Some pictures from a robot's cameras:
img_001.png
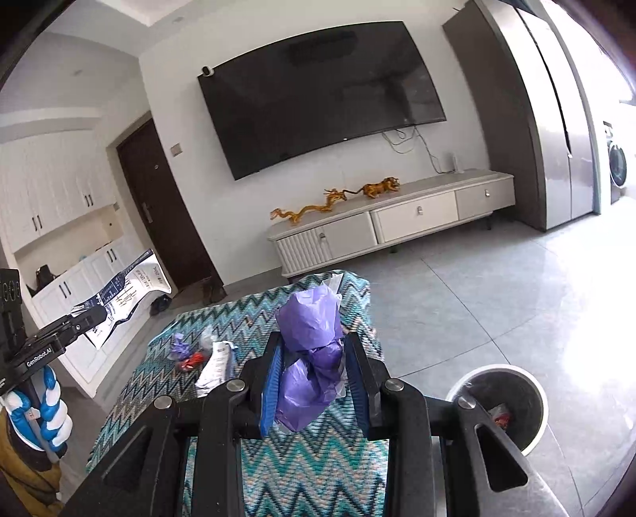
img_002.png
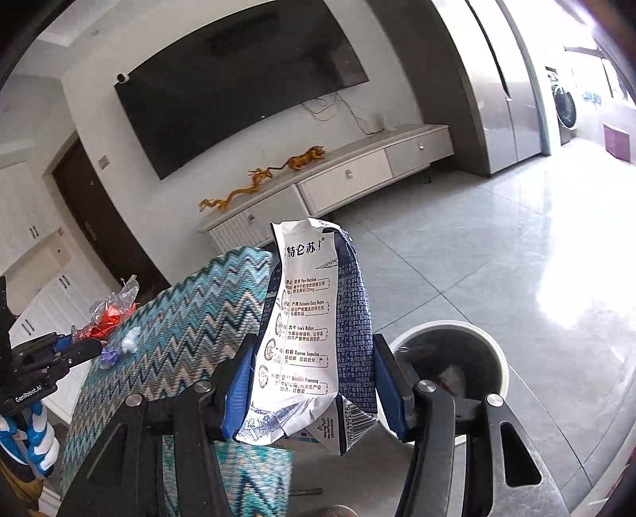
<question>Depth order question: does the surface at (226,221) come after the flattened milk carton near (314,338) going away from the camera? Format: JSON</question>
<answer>{"estimate": true}</answer>
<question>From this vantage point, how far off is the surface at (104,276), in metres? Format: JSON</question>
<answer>{"estimate_m": 2.037}</answer>
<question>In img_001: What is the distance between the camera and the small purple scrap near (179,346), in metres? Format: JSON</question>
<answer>{"estimate_m": 0.496}</answer>
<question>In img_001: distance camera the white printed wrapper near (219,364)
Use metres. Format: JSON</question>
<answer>{"estimate_m": 0.412}</answer>
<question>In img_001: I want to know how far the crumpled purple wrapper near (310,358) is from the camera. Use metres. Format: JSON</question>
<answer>{"estimate_m": 0.098}</answer>
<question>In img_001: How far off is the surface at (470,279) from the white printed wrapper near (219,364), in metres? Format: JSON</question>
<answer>{"estimate_m": 1.233}</answer>
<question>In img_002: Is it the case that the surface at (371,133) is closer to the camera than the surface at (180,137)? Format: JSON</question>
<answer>{"estimate": false}</answer>
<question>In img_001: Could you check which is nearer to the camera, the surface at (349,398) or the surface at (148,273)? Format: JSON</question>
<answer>{"estimate": "surface at (148,273)"}</answer>
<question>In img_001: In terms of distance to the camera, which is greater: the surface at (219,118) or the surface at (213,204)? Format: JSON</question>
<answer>{"estimate": "surface at (213,204)"}</answer>
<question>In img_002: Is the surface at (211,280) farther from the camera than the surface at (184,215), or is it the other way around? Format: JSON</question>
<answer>{"estimate": "surface at (184,215)"}</answer>
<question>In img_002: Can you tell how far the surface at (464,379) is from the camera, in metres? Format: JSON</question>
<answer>{"estimate_m": 0.432}</answer>
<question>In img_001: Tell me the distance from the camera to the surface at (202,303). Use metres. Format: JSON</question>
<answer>{"estimate_m": 2.013}</answer>
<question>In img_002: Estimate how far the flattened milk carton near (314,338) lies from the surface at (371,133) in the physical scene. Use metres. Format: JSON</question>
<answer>{"estimate_m": 1.855}</answer>
